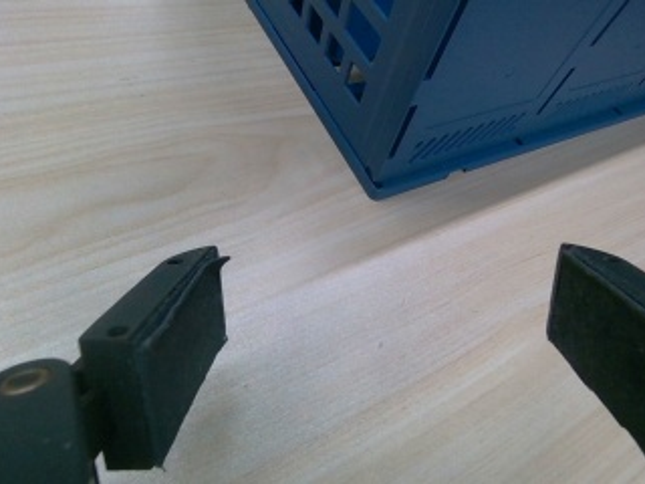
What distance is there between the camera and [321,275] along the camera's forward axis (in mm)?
156

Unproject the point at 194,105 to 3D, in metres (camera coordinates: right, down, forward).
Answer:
(-0.053, -0.057, 0.185)

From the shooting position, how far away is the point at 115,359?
6.3cm

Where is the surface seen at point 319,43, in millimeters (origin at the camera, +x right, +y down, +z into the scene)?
(-1, -81, 177)

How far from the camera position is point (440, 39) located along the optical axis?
0.12m

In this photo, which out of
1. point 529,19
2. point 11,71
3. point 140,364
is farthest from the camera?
point 11,71

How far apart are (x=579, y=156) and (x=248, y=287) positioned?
0.18 metres

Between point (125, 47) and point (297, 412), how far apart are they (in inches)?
6.64

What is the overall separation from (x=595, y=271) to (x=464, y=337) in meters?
0.08

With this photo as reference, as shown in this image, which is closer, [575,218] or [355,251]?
[355,251]

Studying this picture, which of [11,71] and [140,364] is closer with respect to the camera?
[140,364]

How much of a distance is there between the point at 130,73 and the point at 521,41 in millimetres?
153

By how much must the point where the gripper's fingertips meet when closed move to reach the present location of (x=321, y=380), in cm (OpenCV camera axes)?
(-1.6, 3.6, 2.5)

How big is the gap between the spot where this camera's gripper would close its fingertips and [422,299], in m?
0.05

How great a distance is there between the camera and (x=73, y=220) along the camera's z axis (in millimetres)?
150

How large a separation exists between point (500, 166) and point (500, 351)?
9.2cm

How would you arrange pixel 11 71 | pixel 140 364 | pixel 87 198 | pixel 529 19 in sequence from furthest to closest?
pixel 11 71
pixel 87 198
pixel 529 19
pixel 140 364

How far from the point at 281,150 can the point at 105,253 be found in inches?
3.02

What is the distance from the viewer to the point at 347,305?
5.99 inches

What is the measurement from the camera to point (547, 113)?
19.7 cm

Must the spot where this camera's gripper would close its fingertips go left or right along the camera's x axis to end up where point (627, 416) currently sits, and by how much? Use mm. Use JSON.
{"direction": "right", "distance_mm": 36}

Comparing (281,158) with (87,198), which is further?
(281,158)

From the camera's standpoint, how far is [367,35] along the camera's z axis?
152 mm

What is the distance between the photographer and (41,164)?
0.16 meters

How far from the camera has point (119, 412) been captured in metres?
0.07

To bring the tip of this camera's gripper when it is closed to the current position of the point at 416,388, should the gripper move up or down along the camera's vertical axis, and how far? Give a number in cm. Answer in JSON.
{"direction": "down", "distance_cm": 4.0}

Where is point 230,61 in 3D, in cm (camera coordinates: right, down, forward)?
(-4.2, -8.3, 20.2)
